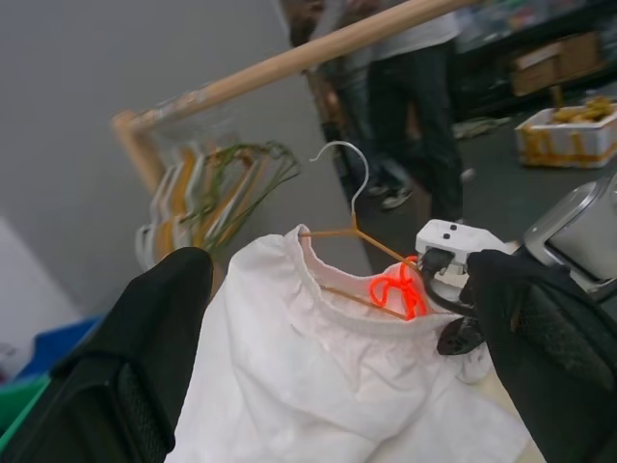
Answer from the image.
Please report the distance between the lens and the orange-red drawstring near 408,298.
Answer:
About 13.6 in
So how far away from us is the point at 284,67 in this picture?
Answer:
About 19.1 in
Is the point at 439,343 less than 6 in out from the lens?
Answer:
No
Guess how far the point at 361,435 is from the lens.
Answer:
About 11.9 in
